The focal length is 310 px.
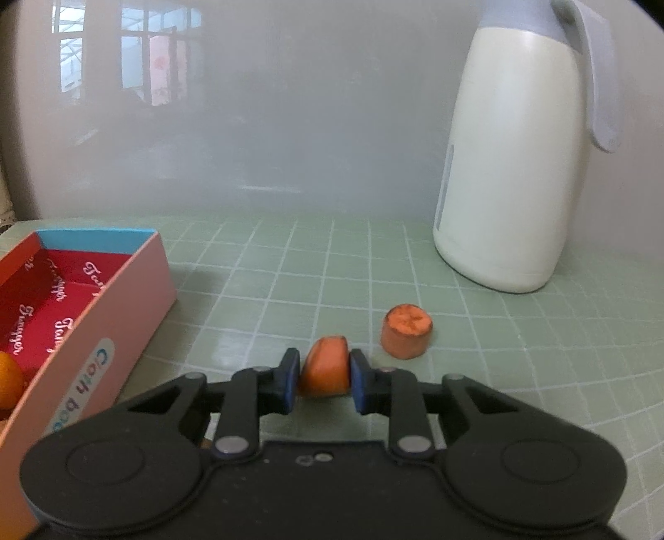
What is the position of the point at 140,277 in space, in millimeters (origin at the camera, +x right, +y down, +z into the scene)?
(-115, 3, 162)

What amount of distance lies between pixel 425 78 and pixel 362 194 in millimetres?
147

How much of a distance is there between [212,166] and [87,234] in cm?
18.2

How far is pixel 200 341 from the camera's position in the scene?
0.182m

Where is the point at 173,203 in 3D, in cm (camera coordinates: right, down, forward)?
(-20.8, -8.9, 36.7)

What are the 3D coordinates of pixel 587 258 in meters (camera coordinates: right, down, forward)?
(0.326, -0.019, 0.296)

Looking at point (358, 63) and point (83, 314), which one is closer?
point (83, 314)

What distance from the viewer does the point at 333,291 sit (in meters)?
0.229

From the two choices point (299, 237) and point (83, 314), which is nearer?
point (83, 314)

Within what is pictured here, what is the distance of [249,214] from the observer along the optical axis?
1.099ft

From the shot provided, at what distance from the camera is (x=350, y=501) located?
0.134 feet

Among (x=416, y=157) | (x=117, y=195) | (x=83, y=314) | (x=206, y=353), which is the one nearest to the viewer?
(x=83, y=314)

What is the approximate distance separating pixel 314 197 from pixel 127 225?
0.240 metres

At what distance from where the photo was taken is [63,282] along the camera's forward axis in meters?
0.214

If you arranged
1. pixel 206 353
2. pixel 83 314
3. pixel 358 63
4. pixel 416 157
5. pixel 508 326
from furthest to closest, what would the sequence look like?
1. pixel 416 157
2. pixel 358 63
3. pixel 508 326
4. pixel 206 353
5. pixel 83 314

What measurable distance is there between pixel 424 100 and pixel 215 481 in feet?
1.092

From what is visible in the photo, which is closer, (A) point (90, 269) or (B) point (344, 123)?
(A) point (90, 269)

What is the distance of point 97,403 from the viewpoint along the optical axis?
0.383 ft

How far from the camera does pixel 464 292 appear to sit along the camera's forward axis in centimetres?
23.2

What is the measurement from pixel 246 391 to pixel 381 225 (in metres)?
0.268

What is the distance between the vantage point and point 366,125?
296 millimetres

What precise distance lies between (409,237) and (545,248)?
13.7 cm

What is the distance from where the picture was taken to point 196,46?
258 mm
